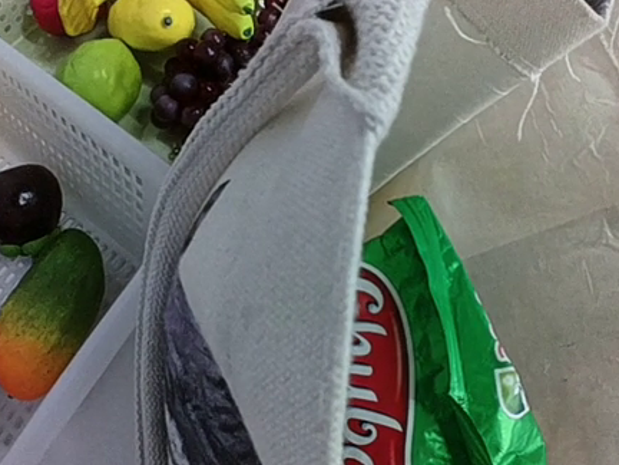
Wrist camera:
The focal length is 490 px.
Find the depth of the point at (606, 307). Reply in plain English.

Approximately 19.0 centimeters.

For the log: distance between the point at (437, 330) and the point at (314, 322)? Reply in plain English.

I'd say 7.4 centimeters.

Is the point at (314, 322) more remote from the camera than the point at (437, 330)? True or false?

false

